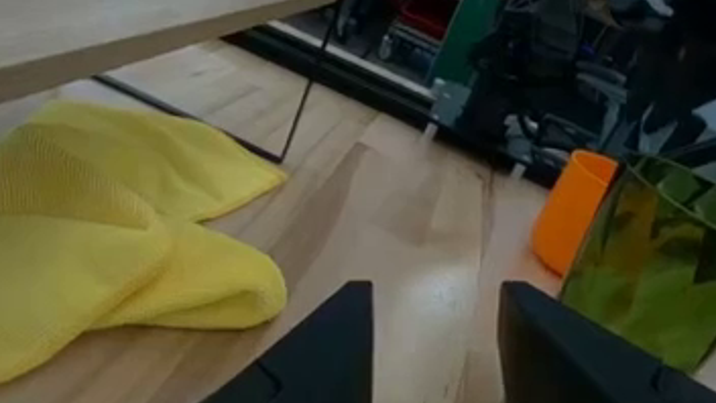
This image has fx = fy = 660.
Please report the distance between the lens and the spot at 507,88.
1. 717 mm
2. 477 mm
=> 1
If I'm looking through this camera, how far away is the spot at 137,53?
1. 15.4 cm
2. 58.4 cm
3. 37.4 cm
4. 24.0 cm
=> 4
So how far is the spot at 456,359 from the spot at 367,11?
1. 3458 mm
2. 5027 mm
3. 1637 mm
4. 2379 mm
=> 1
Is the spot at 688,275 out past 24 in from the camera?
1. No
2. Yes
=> 1
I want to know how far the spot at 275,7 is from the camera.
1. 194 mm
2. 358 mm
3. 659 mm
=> 2
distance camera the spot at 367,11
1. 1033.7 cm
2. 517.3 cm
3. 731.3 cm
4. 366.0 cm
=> 4
